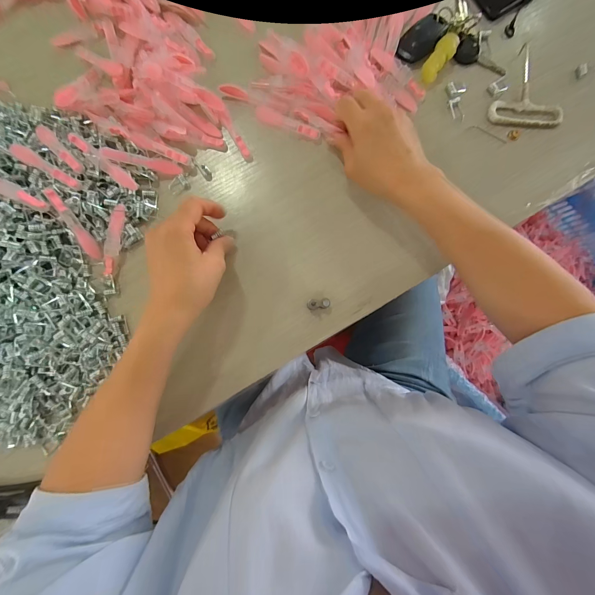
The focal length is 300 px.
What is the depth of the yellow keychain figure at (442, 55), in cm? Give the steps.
Edges: (455, 33), (423, 83)
Actual size ≈ 6.8 cm
Size in pixels = √((455 − 423)² + (83 − 33)²) = 59 px
Depth = focal length × actual size / size in pixels = 300 × 6.8 / 59 = 34.6 cm
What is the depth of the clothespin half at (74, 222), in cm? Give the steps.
Edges: (48, 188), (100, 261)
Actual size ≈ 9.4 cm
Size in pixels = √((100 − 48)² + (261 − 188)²) = 90 px
Depth = focal length × actual size / size in pixels = 300 × 9.4 / 90 = 31.3 cm
